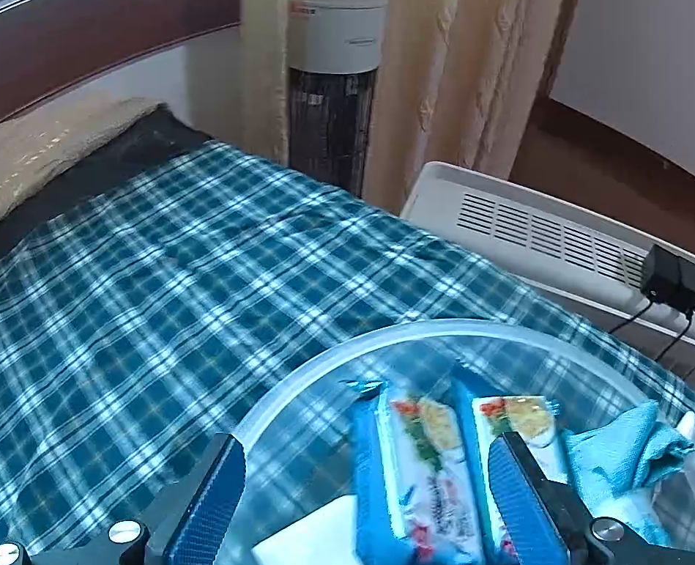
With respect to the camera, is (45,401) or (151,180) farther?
(151,180)

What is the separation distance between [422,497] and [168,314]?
174 mm

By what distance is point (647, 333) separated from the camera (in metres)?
0.444

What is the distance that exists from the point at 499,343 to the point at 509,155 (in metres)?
1.175

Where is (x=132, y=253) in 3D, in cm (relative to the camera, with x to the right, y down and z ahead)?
(-14.4, -2.1, 27.8)

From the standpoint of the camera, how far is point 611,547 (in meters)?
0.059

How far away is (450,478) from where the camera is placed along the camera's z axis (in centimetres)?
15.2

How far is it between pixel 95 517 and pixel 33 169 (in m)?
0.313

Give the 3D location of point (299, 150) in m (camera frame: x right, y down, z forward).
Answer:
(-0.062, -0.168, 0.555)

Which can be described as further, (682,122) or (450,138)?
(682,122)

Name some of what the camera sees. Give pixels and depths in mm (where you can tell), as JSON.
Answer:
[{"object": "clear round plastic bowl", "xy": [291, 386]}, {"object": "white heater", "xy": [585, 255], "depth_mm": 514}, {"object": "tower fan", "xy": [335, 78], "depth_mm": 485}]

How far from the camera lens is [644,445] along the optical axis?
149 millimetres

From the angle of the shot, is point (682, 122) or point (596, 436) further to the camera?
point (682, 122)

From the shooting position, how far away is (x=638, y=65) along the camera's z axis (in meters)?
1.765

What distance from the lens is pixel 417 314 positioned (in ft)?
0.836

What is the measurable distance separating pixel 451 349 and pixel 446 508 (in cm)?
8.9

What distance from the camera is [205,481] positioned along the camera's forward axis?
0.278 ft

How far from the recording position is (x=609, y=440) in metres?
0.161
